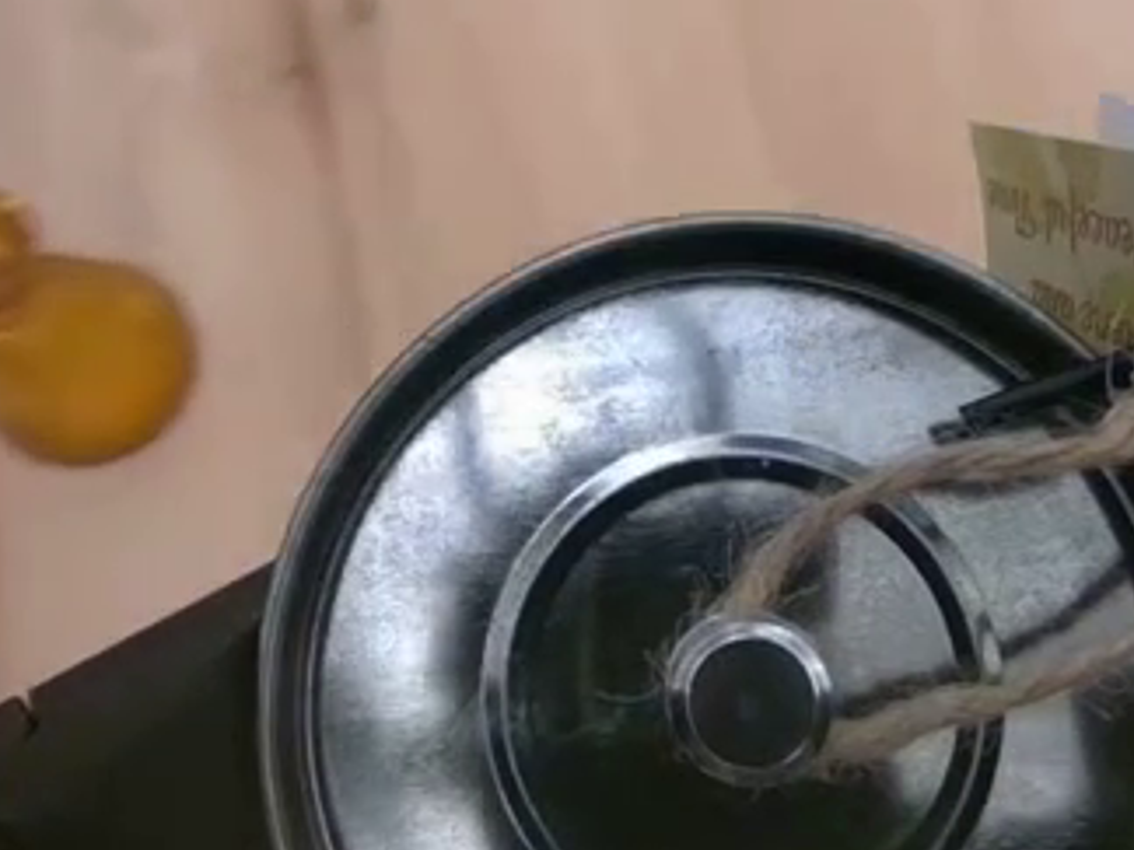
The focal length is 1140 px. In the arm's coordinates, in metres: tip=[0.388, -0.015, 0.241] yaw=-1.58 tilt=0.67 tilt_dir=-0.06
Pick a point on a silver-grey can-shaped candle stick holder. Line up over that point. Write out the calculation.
Silver-grey can-shaped candle stick holder: at (768, 641)
Where the gripper would land: (724, 597)
Error right in the image ≈ -0.001 m
Error up in the image ≈ -0.007 m
Image right, in the arm's axes = (cos(yaw), sin(yaw)) = (cos(-1.58), sin(-1.58)) = (-0.009, -1.000)
Image up, in the arm's axes = (-sin(yaw), cos(yaw)) = (1.000, -0.009)
Move = error right · image right + error up · image up = -0.001 · (-0.009, -1.000) + (-0.007) · (1.000, -0.009) = (-0.007, 0.001) m
New position = tip + move = (0.388, -0.015) + (-0.007, 0.001) = (0.381, -0.014) m
Length of the move = √((-0.007)² + 0.001²) = 0.007 m
Lined up already (within 0.02 m)? 0.007 < 0.02, so yes
